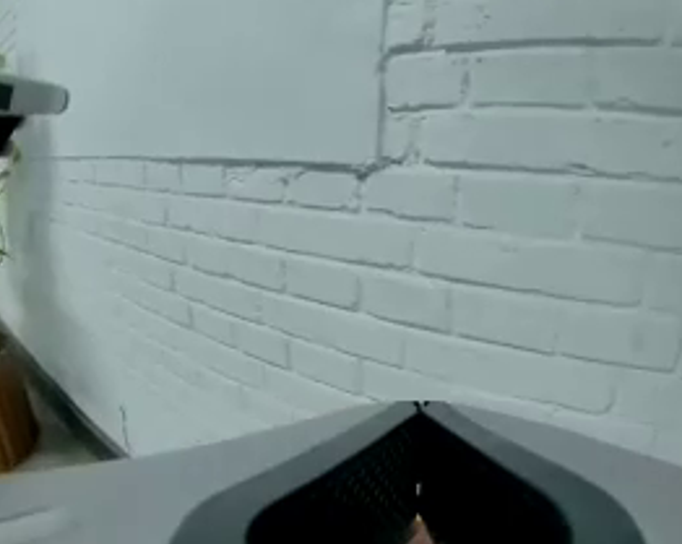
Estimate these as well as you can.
d(pixel (493, 303), pixel (123, 209)) (m): 0.740
dist pixel (610, 277) to pixel (639, 66) (m): 0.200
farther of pixel (160, 430) and pixel (667, 87): pixel (160, 430)
pixel (639, 66) range from camera (m): 0.250
farther from viewpoint pixel (610, 277) vs pixel (123, 209): pixel (123, 209)
